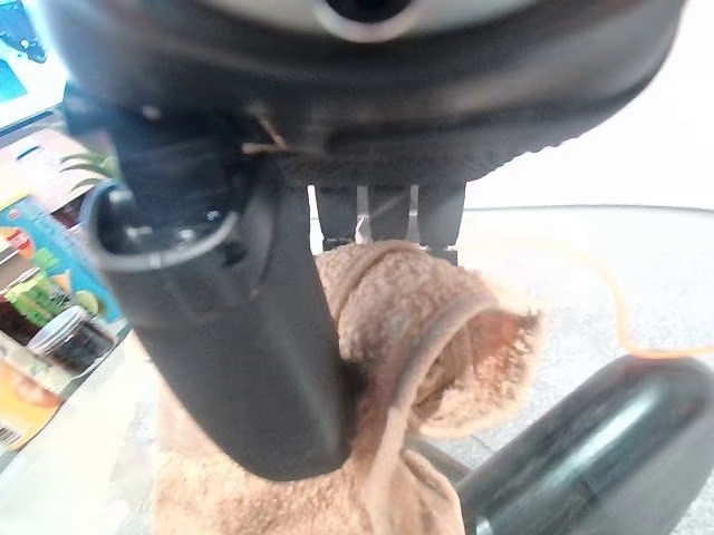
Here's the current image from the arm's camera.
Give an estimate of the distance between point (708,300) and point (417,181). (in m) 0.210 m
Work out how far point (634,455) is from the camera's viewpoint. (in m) 0.120 m
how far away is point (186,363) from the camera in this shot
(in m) 0.062 m
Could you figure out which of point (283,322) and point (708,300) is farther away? point (708,300)
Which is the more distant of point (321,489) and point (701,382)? point (701,382)
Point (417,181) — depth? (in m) 0.068 m
